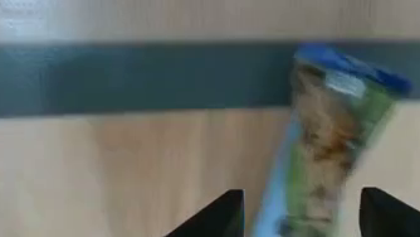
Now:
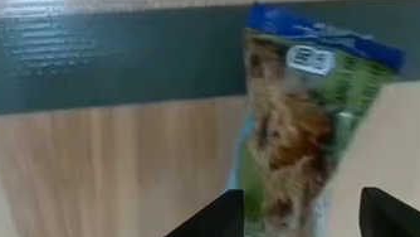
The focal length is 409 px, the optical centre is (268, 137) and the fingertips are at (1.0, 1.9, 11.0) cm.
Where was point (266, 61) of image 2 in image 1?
[311, 82]
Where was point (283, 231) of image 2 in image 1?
[320, 209]
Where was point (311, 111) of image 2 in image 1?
[345, 120]
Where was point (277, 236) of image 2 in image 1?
[315, 213]
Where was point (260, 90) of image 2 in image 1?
[306, 103]
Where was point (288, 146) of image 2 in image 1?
[327, 145]
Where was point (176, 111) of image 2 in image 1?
[236, 116]
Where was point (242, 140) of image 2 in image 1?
[290, 140]
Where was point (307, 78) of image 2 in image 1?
[341, 96]
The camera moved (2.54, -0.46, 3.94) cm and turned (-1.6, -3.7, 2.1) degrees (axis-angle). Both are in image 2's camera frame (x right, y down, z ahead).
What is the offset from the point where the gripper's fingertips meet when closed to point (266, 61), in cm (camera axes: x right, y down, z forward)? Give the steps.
Match in image 1: (311, 82)
Lens distortion: small
Corrected for the turn = (311, 82) rotated by (1.6, 3.7, -2.1) degrees = (336, 68)
Disparity in x = 336 − 266 = 70 px
Pixels from centre = 336 − 268 = 68 px
Depth = (focal length × move right − pixels from centre × move ahead) / disparity = (409 × 2.54 − 68 × 3.94) / 70 = (1038.86 − 267.92) / 70 = 770.94 / 70 = 11.0 cm
Right of the camera = (x − centre x) × depth / focal length = (266 − 268) × 11.0 / 409 = -0.1 cm
Down from the camera = (y − centre y) × depth / focal length = (61 − 137) × 11.0 / 409 = -2.0 cm
From the fingertips = (right, down, depth) − fingertips = (-0.1, -2.0, 11.0) − (1.0, 1.9, 11.0) = (-1.1, -3.9, 0.0) cm
If I closed now, would that point be between the fingertips? no
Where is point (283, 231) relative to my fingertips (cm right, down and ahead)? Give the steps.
Match in image 1: (320, 209)
Lens distortion: small
Corrected for the turn = (320, 209) rotated by (1.6, 3.7, -2.1) degrees = (349, 196)
Disparity in x = 349 − 283 = 66 px
Pixels from centre = 349 − 268 = 81 px
Depth = (focal length × move right − pixels from centre × move ahead) / disparity = (409 × 2.54 − 81 × 3.94) / 66 = (1038.86 − 319.14) / 66 = 719.72 / 66 = 10.9 cm
Right of the camera = (x − centre x) × depth / focal length = (283 − 268) × 10.9 / 409 = 0.4 cm
Down from the camera = (y − centre y) × depth / focal length = (231 − 137) × 10.9 / 409 = 2.5 cm
From the fingertips = (right, down, depth) − fingertips = (0.4, 2.5, 10.9) − (1.0, 1.9, 11.0) = (-0.6, 0.6, -0.1) cm
If I closed now, would that point be between the fingertips? yes
